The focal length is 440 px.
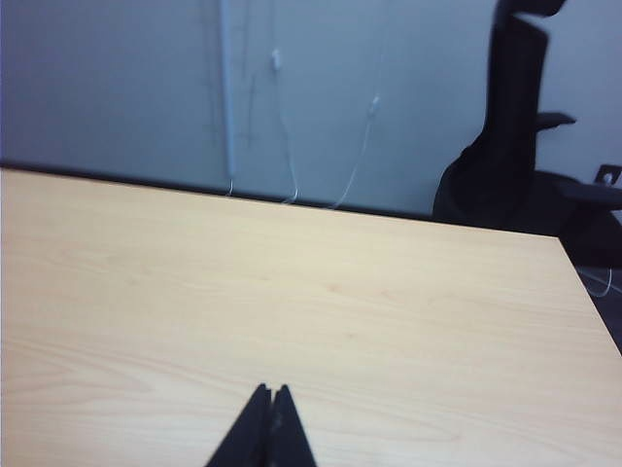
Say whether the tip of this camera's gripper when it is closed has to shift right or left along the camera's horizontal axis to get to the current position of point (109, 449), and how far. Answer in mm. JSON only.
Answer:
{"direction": "left", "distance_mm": 176}

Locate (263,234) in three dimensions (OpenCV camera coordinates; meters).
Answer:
(-0.082, 0.004, 0.687)

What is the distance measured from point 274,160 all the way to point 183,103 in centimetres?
48.6

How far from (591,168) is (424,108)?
0.78 m

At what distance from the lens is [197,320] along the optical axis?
0.53 meters

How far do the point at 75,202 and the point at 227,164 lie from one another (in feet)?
4.92

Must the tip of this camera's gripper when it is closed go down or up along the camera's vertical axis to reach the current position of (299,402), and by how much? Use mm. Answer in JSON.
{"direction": "down", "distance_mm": 135}

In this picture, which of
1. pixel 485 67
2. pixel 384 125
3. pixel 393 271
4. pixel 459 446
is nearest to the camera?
pixel 459 446

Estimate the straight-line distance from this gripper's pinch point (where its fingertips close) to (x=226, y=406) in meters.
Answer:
0.38

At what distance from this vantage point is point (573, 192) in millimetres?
1189

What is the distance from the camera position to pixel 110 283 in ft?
1.88

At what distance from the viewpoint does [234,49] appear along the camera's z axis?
186.2 cm

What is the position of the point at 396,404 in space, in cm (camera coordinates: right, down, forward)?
(8.1, 17.6, 45.5)

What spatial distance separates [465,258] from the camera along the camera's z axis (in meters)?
0.67

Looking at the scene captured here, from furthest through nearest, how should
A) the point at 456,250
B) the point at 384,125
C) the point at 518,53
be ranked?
the point at 384,125 → the point at 518,53 → the point at 456,250

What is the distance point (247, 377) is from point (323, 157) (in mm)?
1718

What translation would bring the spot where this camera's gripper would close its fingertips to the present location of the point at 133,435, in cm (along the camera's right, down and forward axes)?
(-15.9, 14.9, 31.3)

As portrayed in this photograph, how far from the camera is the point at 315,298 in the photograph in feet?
1.90

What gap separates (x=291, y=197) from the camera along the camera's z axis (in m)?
2.25

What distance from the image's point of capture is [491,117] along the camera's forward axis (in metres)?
1.32

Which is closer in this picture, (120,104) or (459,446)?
(459,446)

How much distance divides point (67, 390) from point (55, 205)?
378mm

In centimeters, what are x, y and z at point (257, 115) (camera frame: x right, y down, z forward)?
(-27.2, -53.4, 202.5)

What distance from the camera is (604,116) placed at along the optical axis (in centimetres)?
179.5

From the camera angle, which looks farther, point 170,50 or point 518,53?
point 170,50

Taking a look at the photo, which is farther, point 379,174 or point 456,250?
point 379,174

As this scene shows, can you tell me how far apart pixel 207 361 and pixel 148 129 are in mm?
1900
